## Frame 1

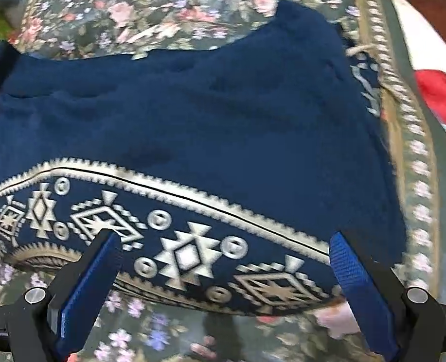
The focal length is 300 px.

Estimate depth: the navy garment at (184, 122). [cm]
19.0cm.

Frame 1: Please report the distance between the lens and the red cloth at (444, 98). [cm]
25.9cm.

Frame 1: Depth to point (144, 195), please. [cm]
17.2cm.

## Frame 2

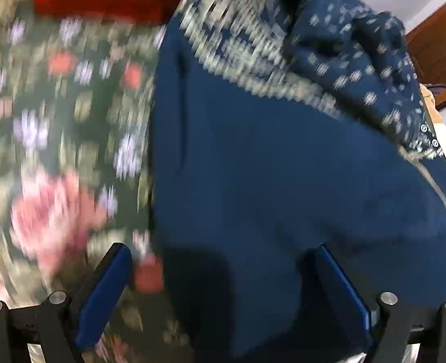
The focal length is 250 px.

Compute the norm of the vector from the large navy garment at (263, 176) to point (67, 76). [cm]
15.4cm.

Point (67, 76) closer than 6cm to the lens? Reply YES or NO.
NO.

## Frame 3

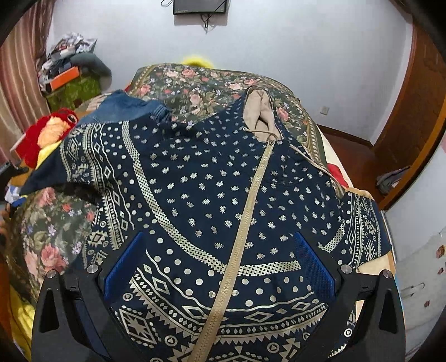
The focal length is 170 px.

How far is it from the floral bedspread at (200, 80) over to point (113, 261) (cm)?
68.0cm.

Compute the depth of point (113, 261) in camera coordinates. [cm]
7.0cm.

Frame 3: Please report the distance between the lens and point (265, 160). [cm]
30.6cm.

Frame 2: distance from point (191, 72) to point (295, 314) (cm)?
16.5cm.

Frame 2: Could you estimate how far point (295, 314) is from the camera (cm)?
10.9cm.

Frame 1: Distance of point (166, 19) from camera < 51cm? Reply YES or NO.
YES.

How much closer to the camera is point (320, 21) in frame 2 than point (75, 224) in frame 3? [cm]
3.9cm.

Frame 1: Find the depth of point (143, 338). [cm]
17.2cm.

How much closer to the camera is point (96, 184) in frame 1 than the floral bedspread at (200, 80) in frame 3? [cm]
40.9cm.

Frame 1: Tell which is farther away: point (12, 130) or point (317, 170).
Point (12, 130).

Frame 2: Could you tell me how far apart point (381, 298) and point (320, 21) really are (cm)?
23.4cm.

